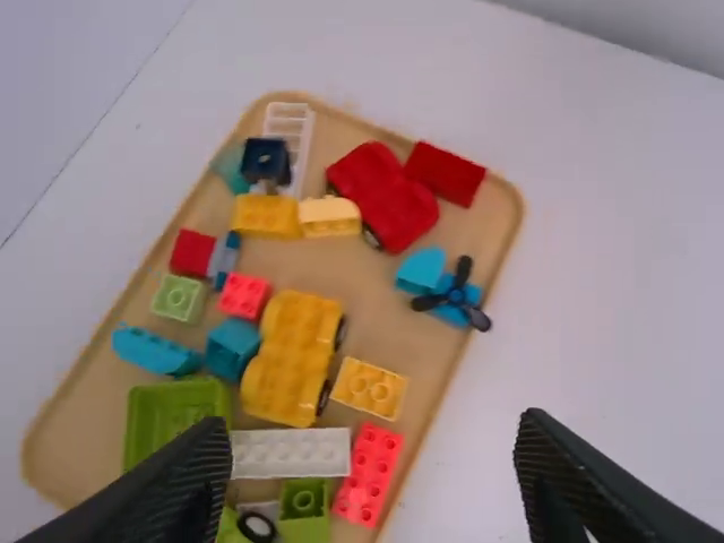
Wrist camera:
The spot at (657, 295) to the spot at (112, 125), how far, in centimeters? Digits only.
51.3
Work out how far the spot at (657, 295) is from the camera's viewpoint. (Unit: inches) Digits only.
13.8
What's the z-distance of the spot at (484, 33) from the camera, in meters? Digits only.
0.440
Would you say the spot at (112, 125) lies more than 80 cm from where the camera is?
no
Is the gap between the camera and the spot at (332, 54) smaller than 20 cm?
no
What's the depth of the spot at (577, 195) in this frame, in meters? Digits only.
0.382
